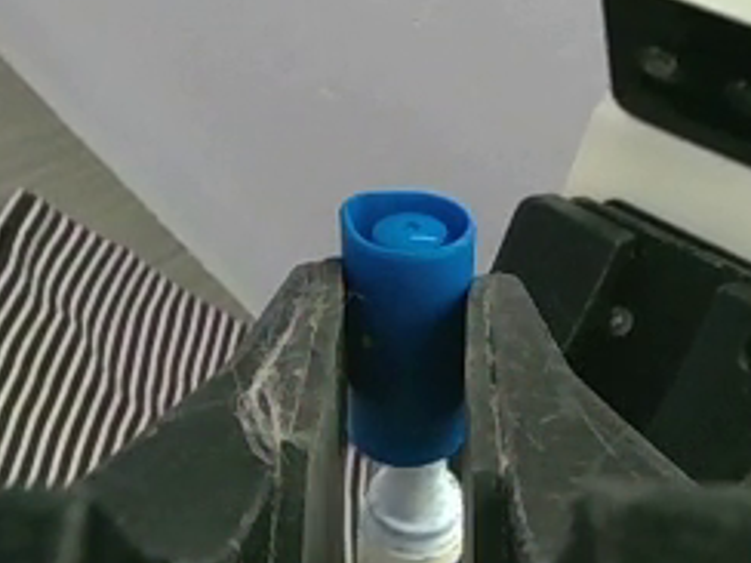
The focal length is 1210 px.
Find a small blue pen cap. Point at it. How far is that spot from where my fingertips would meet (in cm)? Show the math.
Where the fingertips would meet: pixel (386, 292), depth ≈ 14.9 cm
Small blue pen cap: pixel (407, 241), depth ≈ 13.7 cm
Ahead = object depth - fingertip depth = 13.7 - 14.9 = -1.2 cm
Right of the fingertips ≈ 0.3 cm
Down from the fingertips ≈ -0.7 cm
Total distance = √(ahead² + right² + down²) = √((-1.2)² + 0.3² + (-0.7)²) = 1.4 cm
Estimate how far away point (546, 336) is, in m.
0.117
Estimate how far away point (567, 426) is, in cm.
9.5
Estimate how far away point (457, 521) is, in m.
0.159
